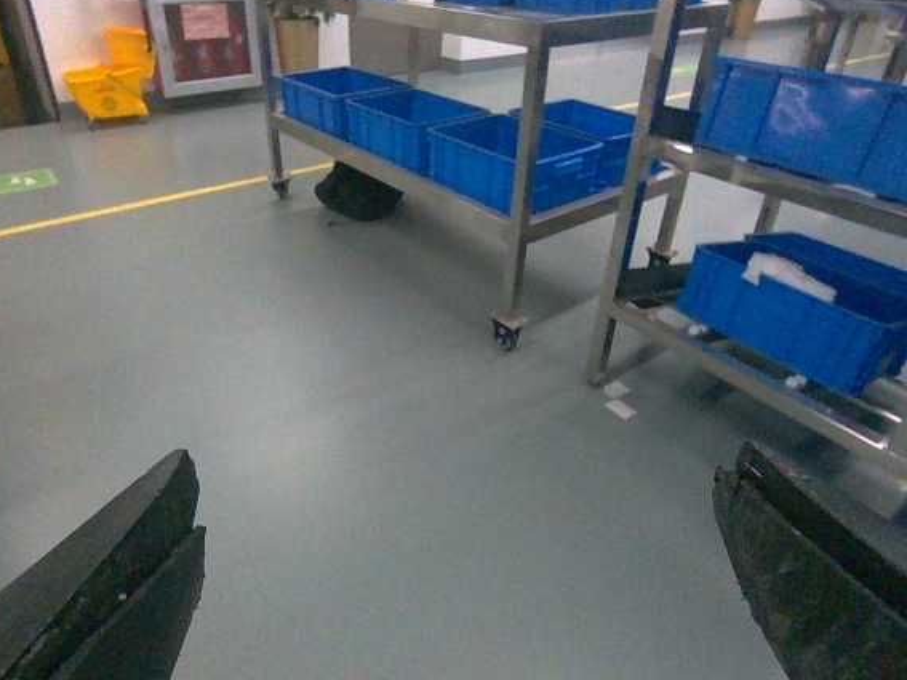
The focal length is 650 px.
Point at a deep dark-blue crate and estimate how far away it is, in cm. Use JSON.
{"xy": [840, 344], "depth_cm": 130.8}
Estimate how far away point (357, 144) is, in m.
2.334
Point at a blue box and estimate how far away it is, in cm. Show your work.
Pixel: (827, 127)
Endpoints: (800, 171), (826, 73)
Span in the image = √((826 - 800)² + (171 - 73)²) = 101 px
Actual span ≈ 17.4 cm
Depth = focal length · actual span / span in the image = 650 · 17.4 / 101 = 112.0 cm
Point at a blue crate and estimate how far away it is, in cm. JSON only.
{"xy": [389, 124], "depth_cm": 211.6}
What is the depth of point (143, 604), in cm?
8.2
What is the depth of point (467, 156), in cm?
185.1
